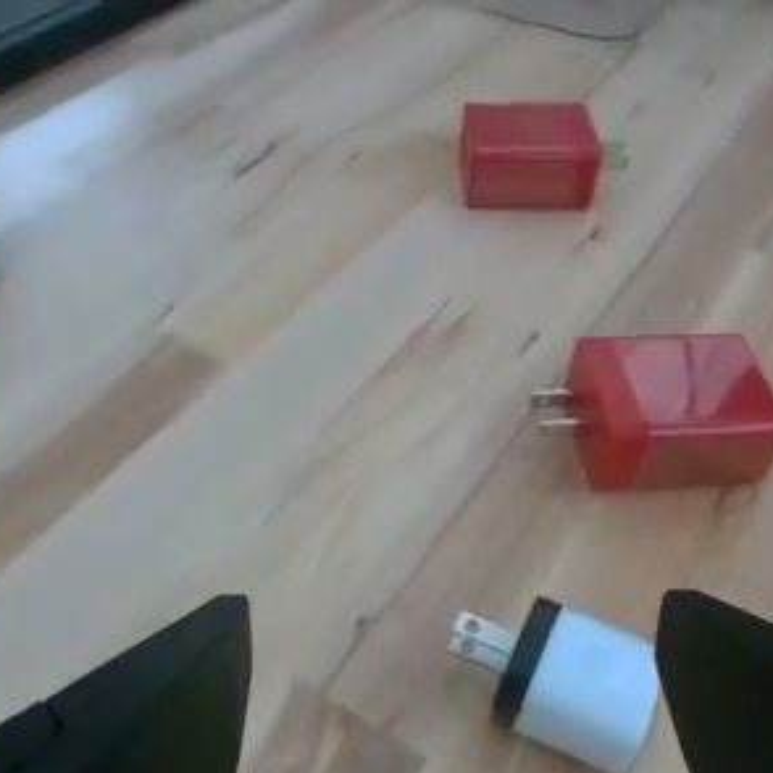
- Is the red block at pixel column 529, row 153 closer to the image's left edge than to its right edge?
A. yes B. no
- B.
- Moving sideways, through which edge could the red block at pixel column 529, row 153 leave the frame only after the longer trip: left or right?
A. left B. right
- A.
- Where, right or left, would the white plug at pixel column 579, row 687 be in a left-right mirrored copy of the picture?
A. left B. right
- A.
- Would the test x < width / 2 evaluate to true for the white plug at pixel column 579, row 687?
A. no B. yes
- A.
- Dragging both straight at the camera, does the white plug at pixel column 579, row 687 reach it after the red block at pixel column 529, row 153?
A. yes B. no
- B.
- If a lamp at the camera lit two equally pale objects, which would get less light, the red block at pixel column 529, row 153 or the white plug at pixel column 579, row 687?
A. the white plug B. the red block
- B.
